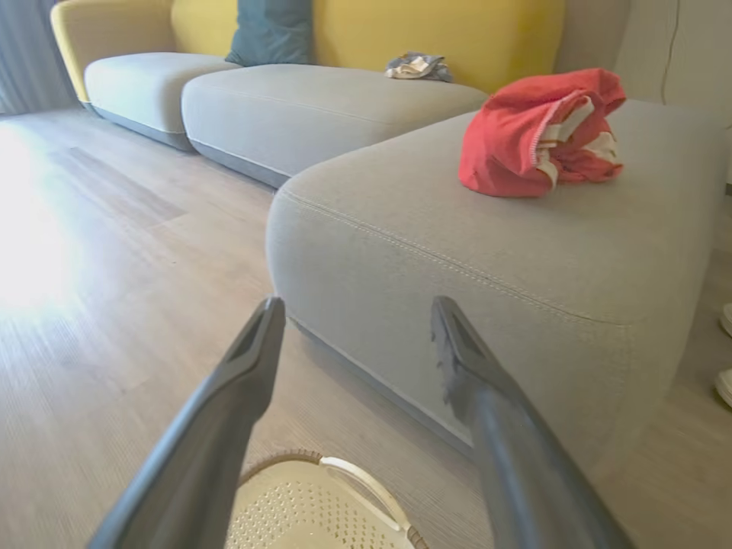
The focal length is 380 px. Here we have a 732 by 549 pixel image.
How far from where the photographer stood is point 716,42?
3.718ft

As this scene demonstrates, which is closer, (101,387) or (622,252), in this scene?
(622,252)

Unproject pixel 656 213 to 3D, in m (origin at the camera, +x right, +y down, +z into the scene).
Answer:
(0.354, -0.074, 0.442)

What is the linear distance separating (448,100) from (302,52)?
33.26 inches

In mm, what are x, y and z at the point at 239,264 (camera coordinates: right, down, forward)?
(-325, -25, 960)

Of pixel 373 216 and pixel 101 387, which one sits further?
pixel 101 387

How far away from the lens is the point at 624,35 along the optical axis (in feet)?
4.214

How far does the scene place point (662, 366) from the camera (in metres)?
0.356

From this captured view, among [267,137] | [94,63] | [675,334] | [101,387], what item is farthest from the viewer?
[94,63]

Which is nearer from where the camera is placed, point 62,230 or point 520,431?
point 520,431

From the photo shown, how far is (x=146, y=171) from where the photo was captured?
1481 mm

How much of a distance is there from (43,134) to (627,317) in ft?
8.772

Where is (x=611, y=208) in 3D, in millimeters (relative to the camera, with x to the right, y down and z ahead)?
(296, -80, 441)

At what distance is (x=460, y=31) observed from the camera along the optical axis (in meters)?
1.174

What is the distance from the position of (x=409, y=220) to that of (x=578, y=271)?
0.631 ft

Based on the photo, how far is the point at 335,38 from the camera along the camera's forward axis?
4.847 feet

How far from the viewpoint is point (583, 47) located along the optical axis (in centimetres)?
122.1

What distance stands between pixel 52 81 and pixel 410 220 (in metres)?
3.221

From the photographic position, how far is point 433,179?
512 mm

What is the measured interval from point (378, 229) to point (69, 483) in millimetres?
567

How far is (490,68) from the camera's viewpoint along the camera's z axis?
3.792 ft

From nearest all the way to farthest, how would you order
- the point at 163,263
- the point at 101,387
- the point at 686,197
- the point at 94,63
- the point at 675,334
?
the point at 675,334, the point at 686,197, the point at 101,387, the point at 163,263, the point at 94,63

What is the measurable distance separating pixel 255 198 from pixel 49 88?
2371 mm
